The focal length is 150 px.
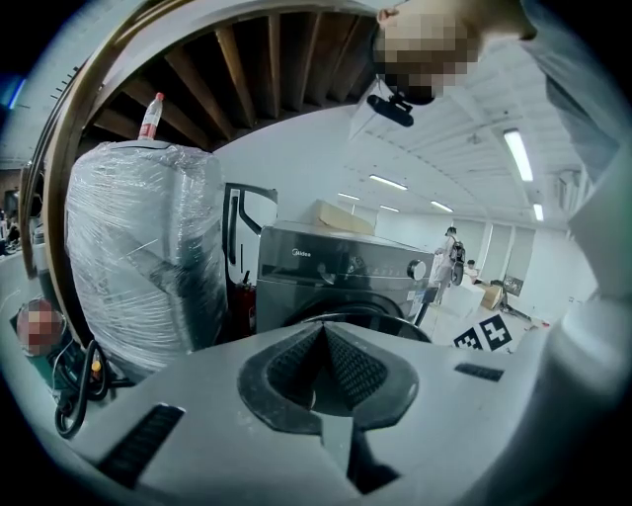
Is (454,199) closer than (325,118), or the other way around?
(325,118)

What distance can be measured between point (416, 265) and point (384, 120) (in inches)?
96.37

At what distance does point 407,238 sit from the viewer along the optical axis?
5943 millimetres

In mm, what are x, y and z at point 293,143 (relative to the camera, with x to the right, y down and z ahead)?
(-290, -1191, 1436)

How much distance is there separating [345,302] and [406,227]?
22.371 feet

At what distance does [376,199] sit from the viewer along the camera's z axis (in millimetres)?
5423

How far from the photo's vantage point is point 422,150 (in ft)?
6.96

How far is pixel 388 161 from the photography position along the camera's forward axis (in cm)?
289.8

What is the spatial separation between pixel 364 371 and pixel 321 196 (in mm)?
1785

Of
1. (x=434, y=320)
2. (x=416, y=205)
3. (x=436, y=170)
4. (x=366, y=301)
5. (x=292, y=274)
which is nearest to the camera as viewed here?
(x=292, y=274)

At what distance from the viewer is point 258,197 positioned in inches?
42.70

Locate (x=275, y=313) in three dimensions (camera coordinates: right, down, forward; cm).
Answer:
(-12.3, 17.2, 38.4)

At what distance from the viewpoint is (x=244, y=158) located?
134.9 centimetres

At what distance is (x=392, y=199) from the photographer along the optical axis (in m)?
5.25

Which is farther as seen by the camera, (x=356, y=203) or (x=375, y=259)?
(x=356, y=203)

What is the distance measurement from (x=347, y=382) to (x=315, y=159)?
1.86m

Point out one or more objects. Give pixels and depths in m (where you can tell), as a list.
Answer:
- far-off people (453, 256)
- washing machine (336, 266): 0.379 m

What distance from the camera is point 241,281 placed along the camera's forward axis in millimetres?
834
